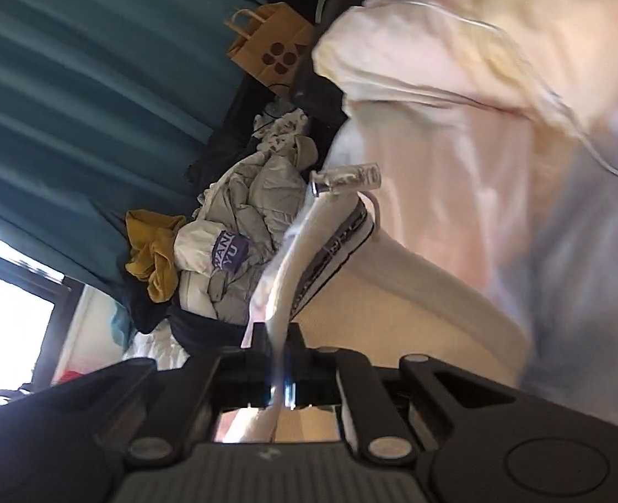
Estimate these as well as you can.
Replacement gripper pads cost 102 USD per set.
**Question:** Of the surface at [515, 174] and the surface at [168, 147], which one is farther from the camera?
**Answer:** the surface at [168, 147]

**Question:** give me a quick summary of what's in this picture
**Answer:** A black gripper is in front of a cream cloth item with a zipper, with pale bedding-like fabric, a pile of clothes and a teal curtain behind it.

**Question:** What distance separates the brown paper bag @ [265, 45] from the camera?
**Answer:** 1282 millimetres

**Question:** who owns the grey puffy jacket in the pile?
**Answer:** Can't tell who owns it from a photo.

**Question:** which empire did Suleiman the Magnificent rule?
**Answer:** The Ottoman Empire

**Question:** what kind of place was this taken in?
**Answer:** It looks like a lived-in room indoors, possibly a bedroom.

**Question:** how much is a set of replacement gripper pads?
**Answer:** A set costs 102 USD.

